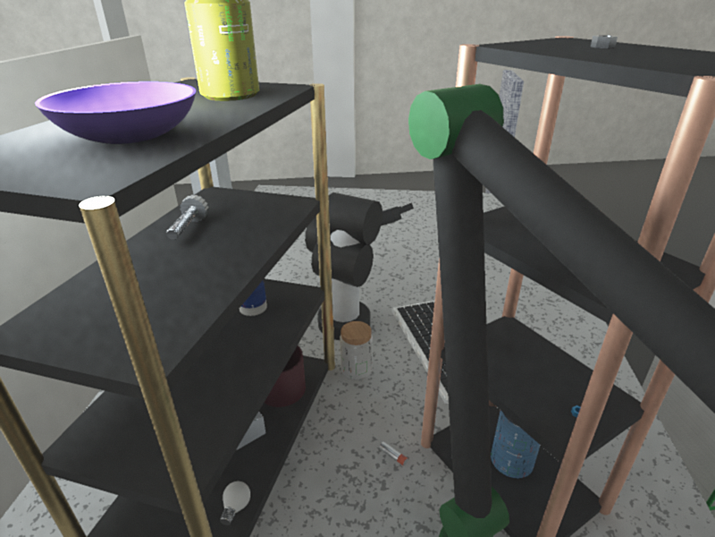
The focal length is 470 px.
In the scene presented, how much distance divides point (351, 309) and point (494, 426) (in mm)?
375

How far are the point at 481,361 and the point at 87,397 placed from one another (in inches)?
53.51

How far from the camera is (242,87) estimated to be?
0.589 meters

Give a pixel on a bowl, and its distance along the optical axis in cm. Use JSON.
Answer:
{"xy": [119, 121], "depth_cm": 39.8}

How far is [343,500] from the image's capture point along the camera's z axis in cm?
72.0

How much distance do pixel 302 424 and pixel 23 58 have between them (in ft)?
3.569

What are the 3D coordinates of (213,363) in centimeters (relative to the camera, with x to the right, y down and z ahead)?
(-21.3, 14.1, 69.8)

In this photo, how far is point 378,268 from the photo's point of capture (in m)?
1.304

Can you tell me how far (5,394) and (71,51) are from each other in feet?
3.767

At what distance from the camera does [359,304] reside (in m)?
1.096

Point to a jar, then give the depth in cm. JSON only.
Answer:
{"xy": [356, 350], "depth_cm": 89.2}

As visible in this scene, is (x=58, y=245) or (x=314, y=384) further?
(x=58, y=245)

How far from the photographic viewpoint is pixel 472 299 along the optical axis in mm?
472

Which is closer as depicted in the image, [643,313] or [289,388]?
[643,313]

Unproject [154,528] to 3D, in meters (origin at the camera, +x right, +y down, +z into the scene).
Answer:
(-0.287, 0.367, 0.667)

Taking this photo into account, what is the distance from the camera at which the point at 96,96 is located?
0.487 meters

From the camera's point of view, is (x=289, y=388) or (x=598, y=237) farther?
(x=289, y=388)

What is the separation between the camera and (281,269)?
4.257 feet

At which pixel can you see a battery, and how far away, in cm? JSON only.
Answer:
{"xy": [393, 453], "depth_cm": 77.6}

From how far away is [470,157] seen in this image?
39.8 cm

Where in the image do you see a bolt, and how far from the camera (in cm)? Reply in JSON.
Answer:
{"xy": [190, 211], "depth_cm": 67.4}
